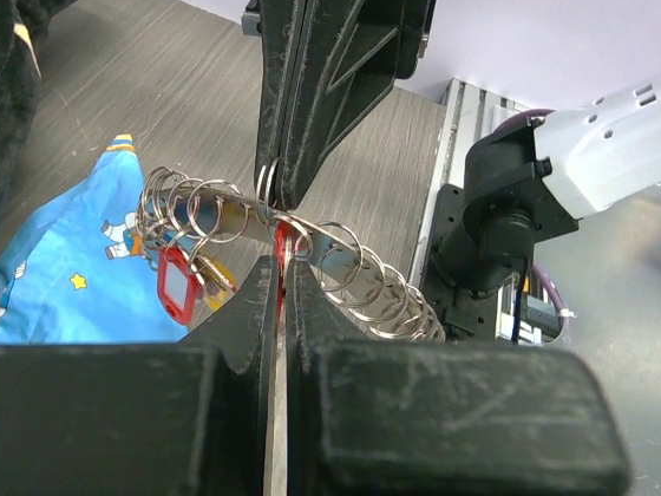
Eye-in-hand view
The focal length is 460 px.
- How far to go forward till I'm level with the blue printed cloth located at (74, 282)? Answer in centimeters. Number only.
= 8.7
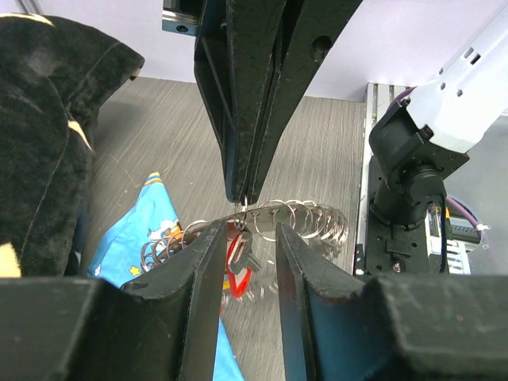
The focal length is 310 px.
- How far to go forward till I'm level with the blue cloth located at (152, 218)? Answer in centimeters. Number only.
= 15.1
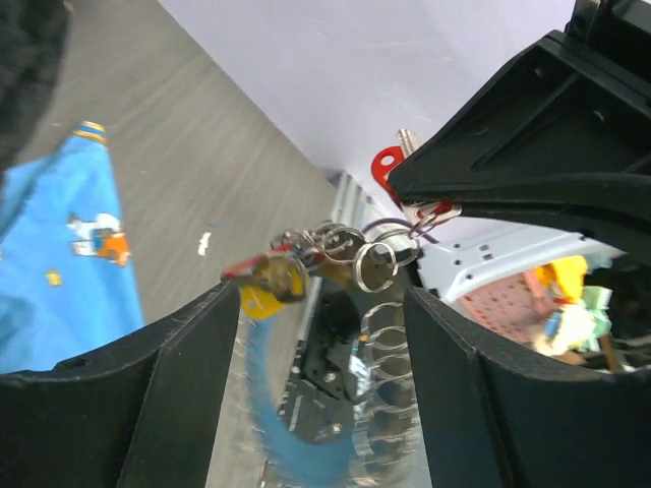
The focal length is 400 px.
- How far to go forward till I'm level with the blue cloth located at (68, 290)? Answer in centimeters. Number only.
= 7.1
